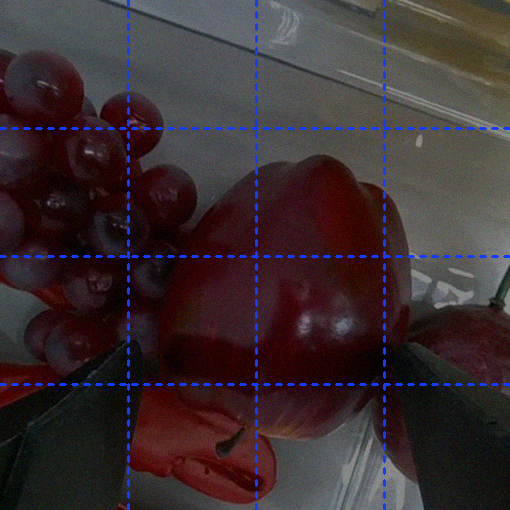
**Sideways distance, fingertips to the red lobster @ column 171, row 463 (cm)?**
Left by 3.7 centimetres.

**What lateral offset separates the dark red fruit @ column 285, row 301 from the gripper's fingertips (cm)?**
Right by 0.3 centimetres.

